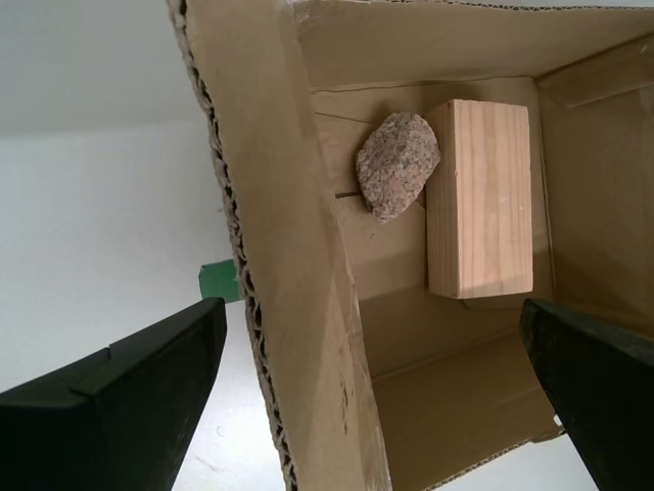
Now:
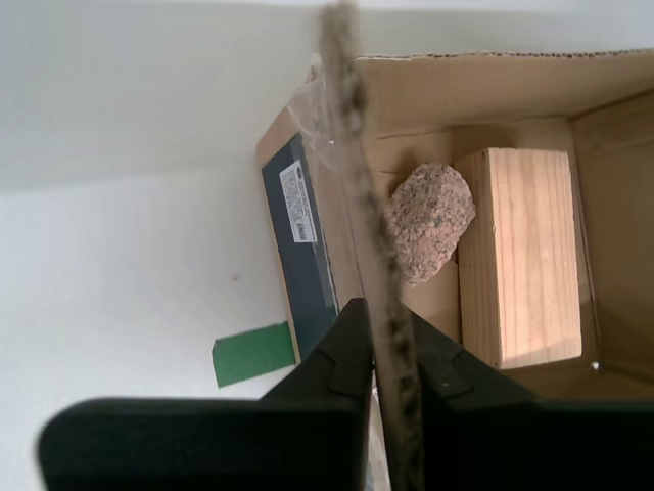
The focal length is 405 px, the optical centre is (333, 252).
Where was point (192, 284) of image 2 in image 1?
[181, 215]
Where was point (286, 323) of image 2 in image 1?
hidden
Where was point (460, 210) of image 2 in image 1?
[426, 154]
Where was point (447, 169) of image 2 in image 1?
[415, 117]
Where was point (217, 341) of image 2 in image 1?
[203, 266]
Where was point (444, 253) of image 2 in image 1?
[411, 192]
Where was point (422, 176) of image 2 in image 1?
[393, 124]
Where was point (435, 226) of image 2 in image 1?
[404, 168]
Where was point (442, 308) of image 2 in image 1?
[412, 248]
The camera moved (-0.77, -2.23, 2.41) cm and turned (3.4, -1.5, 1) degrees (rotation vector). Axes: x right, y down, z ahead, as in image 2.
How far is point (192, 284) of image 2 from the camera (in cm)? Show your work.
Same point in image 1: (181, 215)
Lens distortion: small
Corrected for the turn = (181, 215) rotated by (-3.4, 1.5, -1) degrees = (193, 242)
Disparity in y = 242 - 284 = -42 px
Pixels from centre = 242 - 252 = -10 px
Depth = (focal length · move down - pixels from centre · move ahead) / disparity = (405 · (-2.23) - (-10) · 2.41) / (-42) = (-903.15 - (-24.1)) / (-42) = -879.05 / (-42) = 20.9 cm
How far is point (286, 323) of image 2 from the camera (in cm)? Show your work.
Same point in image 1: hidden, so can't triangulate
Estimated depth ≈ 22.2 cm
